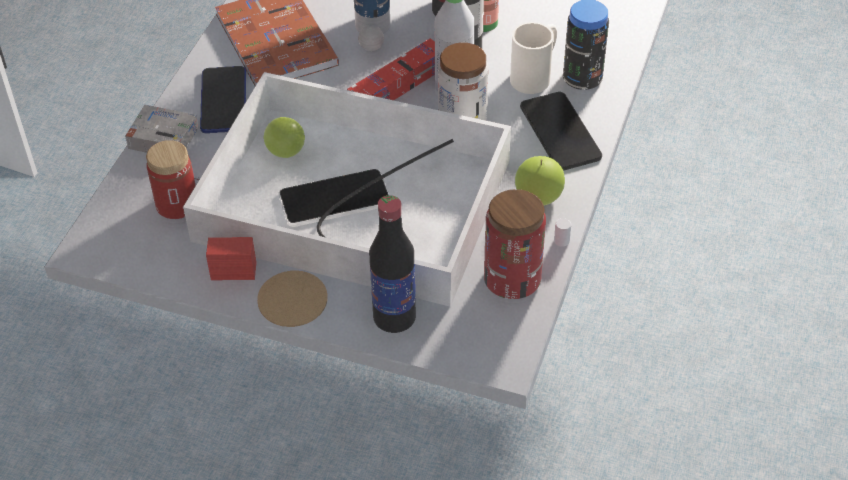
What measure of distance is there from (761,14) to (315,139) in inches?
74.96

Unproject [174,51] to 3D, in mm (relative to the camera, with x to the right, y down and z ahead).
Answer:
(-649, -491, 3614)

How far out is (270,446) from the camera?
281.4 cm

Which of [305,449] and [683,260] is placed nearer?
[305,449]

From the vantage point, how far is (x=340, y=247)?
1933 millimetres

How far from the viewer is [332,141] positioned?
2.168 metres

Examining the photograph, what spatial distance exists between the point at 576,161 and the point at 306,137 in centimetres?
42.2

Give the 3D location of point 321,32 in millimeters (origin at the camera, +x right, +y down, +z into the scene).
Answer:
(-171, -346, 2318)

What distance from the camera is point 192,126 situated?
2.168m

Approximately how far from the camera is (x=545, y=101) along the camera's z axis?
7.266ft

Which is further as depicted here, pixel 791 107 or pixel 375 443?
pixel 791 107

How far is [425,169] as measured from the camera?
6.973ft

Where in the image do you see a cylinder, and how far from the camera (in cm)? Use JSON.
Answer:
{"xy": [562, 232], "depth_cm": 199.9}

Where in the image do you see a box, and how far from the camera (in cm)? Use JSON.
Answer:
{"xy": [400, 73], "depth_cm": 221.3}

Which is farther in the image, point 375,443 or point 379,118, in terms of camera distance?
point 375,443

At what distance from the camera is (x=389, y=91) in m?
2.209

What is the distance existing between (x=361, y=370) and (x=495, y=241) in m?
1.117

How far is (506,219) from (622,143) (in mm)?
1574

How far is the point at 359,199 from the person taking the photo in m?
2.075
